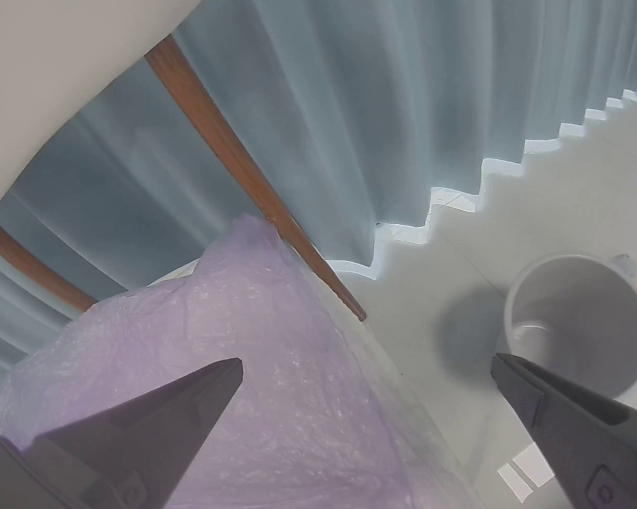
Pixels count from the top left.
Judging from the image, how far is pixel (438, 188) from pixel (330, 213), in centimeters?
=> They're about 39.2 cm apart.
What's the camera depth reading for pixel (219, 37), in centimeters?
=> Pixel (219, 37) sits about 29.2 cm away.
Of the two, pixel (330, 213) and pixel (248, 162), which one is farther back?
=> Looks like pixel (330, 213).
